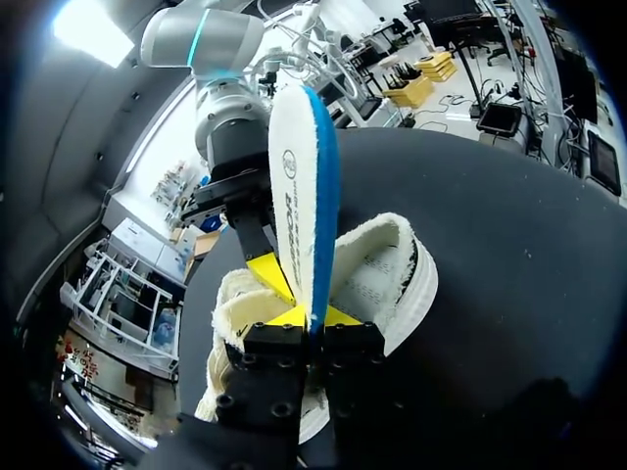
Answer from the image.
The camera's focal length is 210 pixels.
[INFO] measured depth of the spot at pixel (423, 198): 7 inches
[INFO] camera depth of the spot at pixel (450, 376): 3 inches
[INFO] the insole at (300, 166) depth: 3 inches
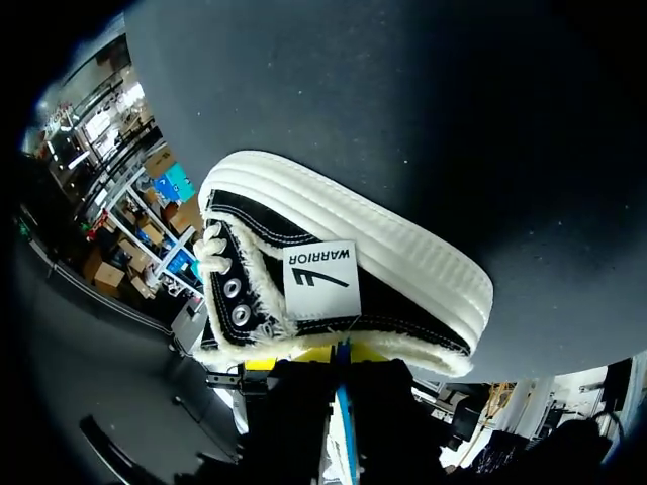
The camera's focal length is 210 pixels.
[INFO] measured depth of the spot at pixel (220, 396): 93 inches
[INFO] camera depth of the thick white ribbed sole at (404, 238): 4 inches
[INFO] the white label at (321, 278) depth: 4 inches
